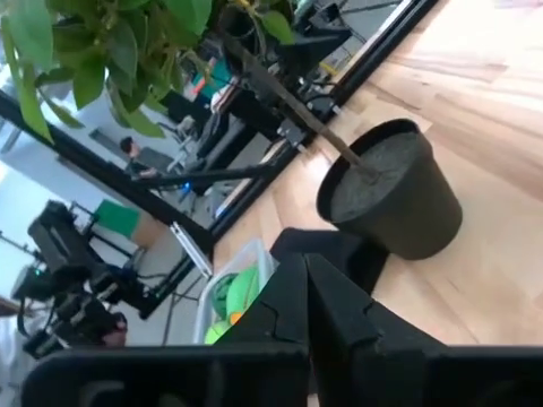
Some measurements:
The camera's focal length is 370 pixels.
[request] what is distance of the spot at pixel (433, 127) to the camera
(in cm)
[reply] 46.8
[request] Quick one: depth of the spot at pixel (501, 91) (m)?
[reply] 0.411
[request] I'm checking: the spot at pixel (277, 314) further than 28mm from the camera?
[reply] Yep
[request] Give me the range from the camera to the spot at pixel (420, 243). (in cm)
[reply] 33.4
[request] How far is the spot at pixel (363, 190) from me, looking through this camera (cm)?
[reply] 34.7
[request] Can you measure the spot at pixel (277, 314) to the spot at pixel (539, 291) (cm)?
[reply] 26.9
